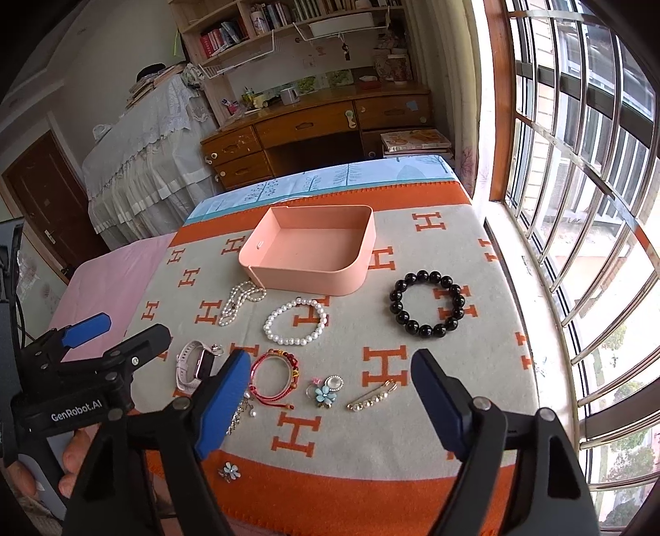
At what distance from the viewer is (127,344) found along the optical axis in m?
0.108

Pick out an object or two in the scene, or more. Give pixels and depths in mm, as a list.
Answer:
- pearl pin (371, 398): 226 mm
- small flower ornament (229, 471): 198 mm
- blue flower brooch (324, 392): 234 mm

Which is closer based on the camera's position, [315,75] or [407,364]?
[407,364]

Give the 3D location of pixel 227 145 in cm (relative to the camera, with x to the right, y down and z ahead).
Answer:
(-54.6, -72.9, 110.6)

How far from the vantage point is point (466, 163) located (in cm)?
63.0

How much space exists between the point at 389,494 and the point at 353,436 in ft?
0.233

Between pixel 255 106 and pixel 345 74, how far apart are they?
22.97 inches

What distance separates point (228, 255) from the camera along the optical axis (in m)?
0.435

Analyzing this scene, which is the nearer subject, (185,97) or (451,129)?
(451,129)

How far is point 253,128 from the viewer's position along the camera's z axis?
102.9cm

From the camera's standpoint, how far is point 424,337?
0.249 metres

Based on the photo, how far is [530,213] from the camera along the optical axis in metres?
0.700

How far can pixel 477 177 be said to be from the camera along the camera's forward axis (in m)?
0.631

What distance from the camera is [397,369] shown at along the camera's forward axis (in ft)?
0.791

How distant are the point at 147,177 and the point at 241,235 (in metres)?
1.334

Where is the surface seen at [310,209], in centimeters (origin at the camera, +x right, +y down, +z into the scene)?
(-3.1, -11.5, 37.9)

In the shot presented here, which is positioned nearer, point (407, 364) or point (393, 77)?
point (407, 364)

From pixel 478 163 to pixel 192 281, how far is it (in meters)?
0.797
